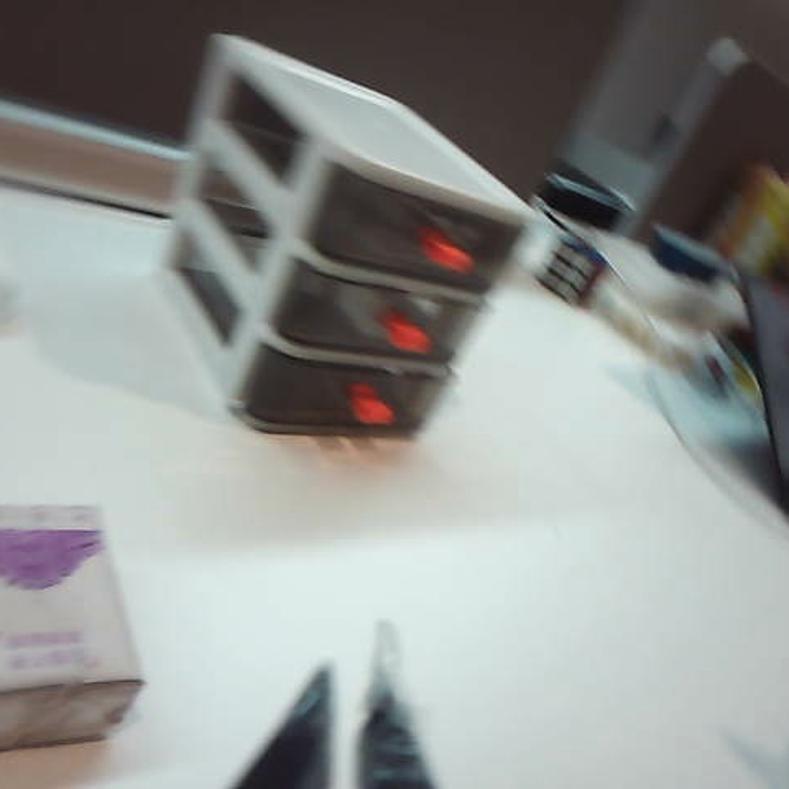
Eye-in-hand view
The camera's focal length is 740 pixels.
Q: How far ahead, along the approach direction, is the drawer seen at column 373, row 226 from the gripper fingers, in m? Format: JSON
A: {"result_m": 0.297}
